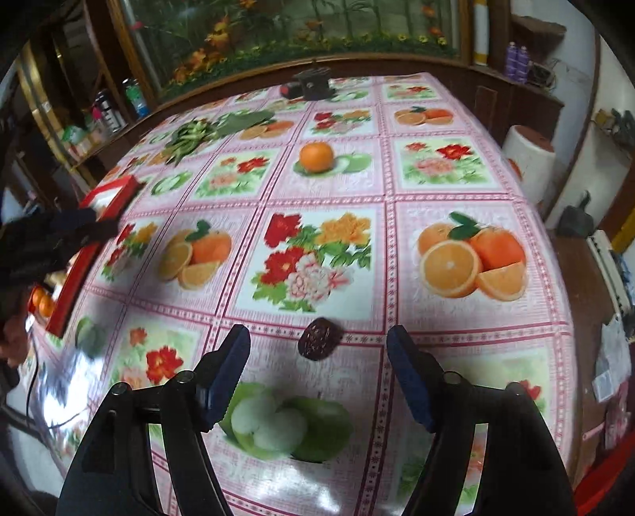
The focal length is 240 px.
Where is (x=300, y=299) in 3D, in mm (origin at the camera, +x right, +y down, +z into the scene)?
(-10, 24, 167)

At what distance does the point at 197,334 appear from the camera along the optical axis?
0.17m

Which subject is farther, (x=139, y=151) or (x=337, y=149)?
(x=139, y=151)

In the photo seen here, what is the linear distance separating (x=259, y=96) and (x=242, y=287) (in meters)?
0.51

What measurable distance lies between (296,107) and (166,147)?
0.29 m

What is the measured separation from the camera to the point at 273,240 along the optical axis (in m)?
0.20

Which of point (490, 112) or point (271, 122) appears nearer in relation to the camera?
point (271, 122)

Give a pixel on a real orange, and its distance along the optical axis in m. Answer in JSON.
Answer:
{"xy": [316, 157], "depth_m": 0.225}

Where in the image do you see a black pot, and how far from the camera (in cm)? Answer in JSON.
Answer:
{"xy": [315, 85], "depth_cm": 36.8}

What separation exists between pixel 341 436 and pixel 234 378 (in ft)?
0.23

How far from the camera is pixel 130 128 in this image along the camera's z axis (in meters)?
1.03

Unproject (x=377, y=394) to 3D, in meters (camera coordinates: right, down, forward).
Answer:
(0.035, 0.073, 0.120)

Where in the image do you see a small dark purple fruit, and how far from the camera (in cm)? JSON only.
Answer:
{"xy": [318, 339], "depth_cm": 14.8}

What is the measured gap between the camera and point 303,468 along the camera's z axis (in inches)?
4.04

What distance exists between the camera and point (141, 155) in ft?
1.47

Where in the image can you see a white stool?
[528, 158]

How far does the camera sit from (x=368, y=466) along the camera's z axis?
0.318 feet

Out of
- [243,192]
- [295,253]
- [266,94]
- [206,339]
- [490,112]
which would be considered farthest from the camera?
[490,112]

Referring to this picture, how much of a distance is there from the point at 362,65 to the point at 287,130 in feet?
3.10

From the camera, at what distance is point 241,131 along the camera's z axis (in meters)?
0.35

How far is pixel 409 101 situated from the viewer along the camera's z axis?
0.32 meters
